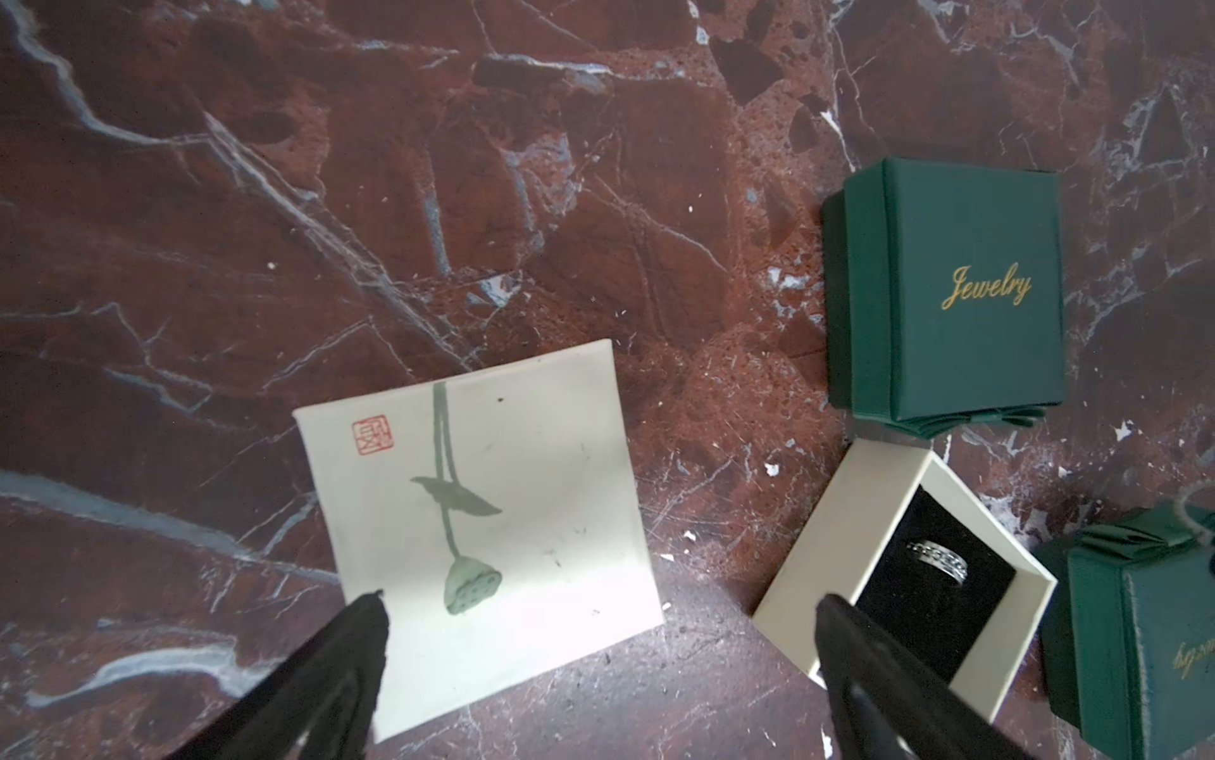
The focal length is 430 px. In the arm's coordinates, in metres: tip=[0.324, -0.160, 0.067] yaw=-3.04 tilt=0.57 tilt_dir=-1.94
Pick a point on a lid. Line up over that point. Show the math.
Lid: at (486, 527)
Where the gripper would land: (573, 560)
Error right in the image ~ -0.025 m
Error up in the image ~ 0.011 m
Image right, in the arm's axes = (cos(yaw), sin(yaw)) = (cos(-3.04), sin(-3.04)) = (-0.995, -0.101)
Image up, in the arm's axes = (-sin(yaw), cos(yaw)) = (0.101, -0.995)
Move = error right * image right + error up * image up = -0.025 * (-0.995, -0.101) + 0.011 * (0.101, -0.995) = (0.026, -0.008) m
Goal = tip + move = (0.324, -0.160) + (0.026, -0.008) = (0.350, -0.168) m
Length of the move = sqrt(0.026**2 + (-0.008)**2) = 0.027 m
Lined up to begin with (within 0.02 m)? 0.027 >= 0.02, so no
